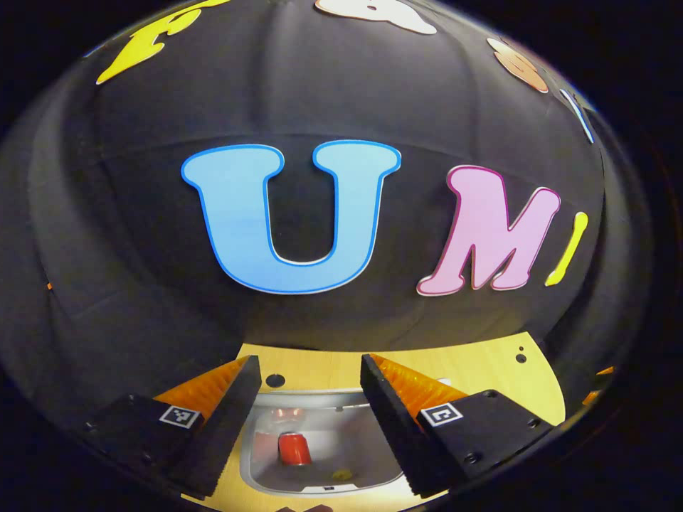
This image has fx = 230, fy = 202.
> Along the viewing direction, how far away is the surface at (376, 142)?
a: 28.1 centimetres
b: 8.4 centimetres
c: 15.4 centimetres
a: 28.1 centimetres
> what's the real distance the surface at (400, 345) to the surface at (231, 119)
a: 146.3 centimetres
b: 71.9 centimetres
c: 102.6 centimetres
b: 71.9 centimetres
> Verify: the surface at (413, 139) has smaller depth from the camera than the surface at (444, 238).
a: No
b: Yes
b: Yes
> So how far away from us is the surface at (400, 345) in this picture?
a: 15.8 centimetres
b: 31.2 centimetres
c: 61.5 centimetres
d: 121.2 centimetres
c: 61.5 centimetres
> Which is more close to camera, the surface at (225, 407) or the surface at (250, 168)?
a: the surface at (225, 407)
b: the surface at (250, 168)
a: the surface at (225, 407)
> Find the distance between the surface at (231, 119) and the camera.
a: 14.3 centimetres
b: 23.3 centimetres
b: 23.3 centimetres
> Tell me the distance between the surface at (444, 238) and the surface at (376, 142).
a: 22.5 centimetres
b: 40.7 centimetres
c: 73.5 centimetres
a: 22.5 centimetres
